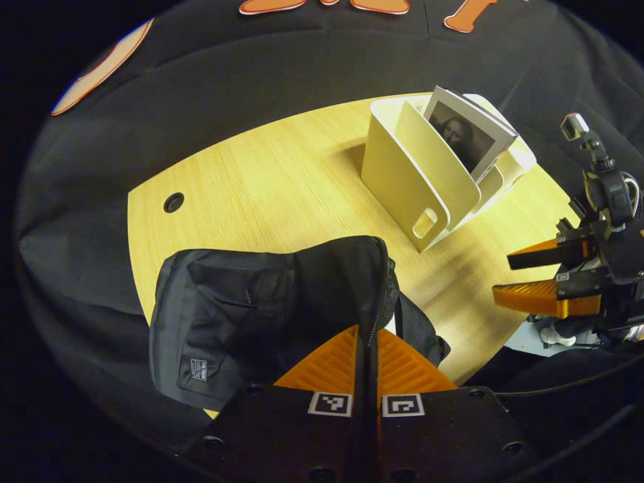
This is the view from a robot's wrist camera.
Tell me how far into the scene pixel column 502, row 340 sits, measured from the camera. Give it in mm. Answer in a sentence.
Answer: The estimated depth of pixel column 502, row 340 from the camera is 314 millimetres.
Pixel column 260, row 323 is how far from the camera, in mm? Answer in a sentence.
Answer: The estimated depth of pixel column 260, row 323 from the camera is 308 millimetres.
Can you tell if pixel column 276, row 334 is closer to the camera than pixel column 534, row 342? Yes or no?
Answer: yes
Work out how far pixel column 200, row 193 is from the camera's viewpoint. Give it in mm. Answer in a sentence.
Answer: The distance between the lens and pixel column 200, row 193 is 482 millimetres.
